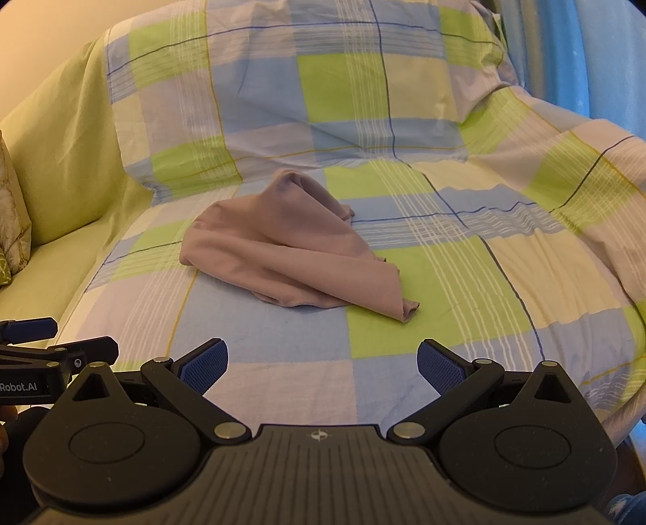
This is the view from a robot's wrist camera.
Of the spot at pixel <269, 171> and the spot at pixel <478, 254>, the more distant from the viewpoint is the spot at pixel <269, 171>.
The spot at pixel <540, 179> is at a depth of 15.3 inches.
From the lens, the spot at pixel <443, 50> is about 18.7 inches away.
